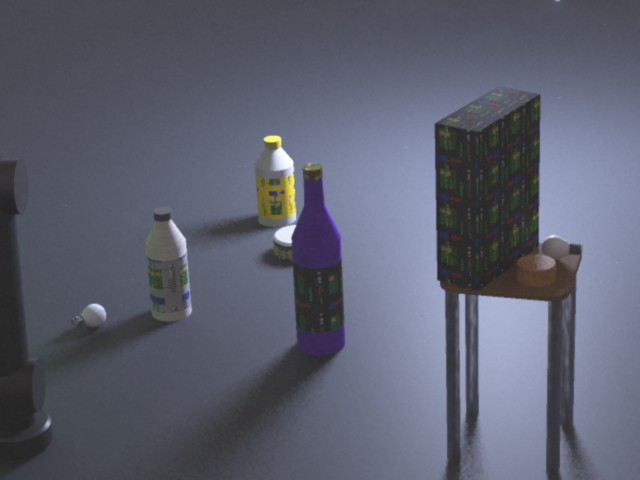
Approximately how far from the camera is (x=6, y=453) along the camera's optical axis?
2.362 m

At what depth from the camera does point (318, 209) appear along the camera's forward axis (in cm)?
253.1

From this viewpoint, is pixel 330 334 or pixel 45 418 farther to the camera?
pixel 330 334

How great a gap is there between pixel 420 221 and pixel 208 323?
519 mm

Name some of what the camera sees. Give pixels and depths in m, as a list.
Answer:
- cylinder (536, 270): 2.174 m

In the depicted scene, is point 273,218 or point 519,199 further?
point 273,218

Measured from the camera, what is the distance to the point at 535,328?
265.9cm

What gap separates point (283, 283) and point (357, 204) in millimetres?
349

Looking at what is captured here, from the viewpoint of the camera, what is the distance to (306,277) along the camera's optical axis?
8.389 feet

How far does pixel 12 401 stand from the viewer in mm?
2340

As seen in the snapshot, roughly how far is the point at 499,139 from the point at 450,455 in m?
0.460

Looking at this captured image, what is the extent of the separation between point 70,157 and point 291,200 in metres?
0.590

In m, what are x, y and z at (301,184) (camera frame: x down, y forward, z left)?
(-0.107, 3.236, 0.036)

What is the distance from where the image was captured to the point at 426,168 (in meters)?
3.282

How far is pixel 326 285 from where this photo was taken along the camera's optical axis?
100.82 inches

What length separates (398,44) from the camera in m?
3.991

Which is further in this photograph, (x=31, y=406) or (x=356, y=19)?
(x=356, y=19)

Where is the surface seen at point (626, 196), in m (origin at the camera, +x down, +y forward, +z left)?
(-0.081, 3.116, -0.568)
